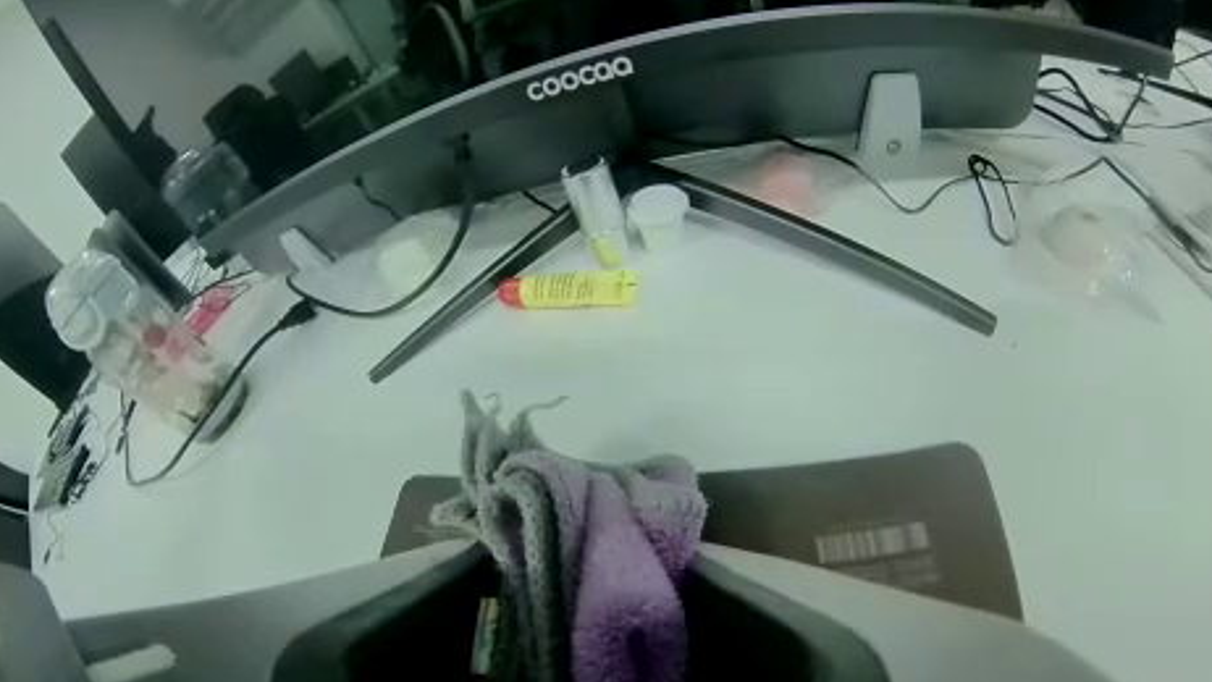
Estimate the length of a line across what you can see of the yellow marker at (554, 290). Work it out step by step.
Real size ≈ 7.9 cm
Opposite edges: (499, 293), (635, 287)
Size in pixels = √((635 − 499)² + (293 − 287)²) = 136 px
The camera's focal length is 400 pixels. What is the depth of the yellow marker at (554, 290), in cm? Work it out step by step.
Distance from the camera = focal length × real size ÷ size in pixels = 400 × 7.9 ÷ 136 = 23.2 cm
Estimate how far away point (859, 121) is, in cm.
22.2
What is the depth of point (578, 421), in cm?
17.2
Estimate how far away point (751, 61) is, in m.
0.208
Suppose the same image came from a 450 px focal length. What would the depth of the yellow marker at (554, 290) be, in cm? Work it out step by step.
Distance from the camera = focal length × real size ÷ size in pixels = 450 × 7.9 ÷ 136 = 26.1 cm
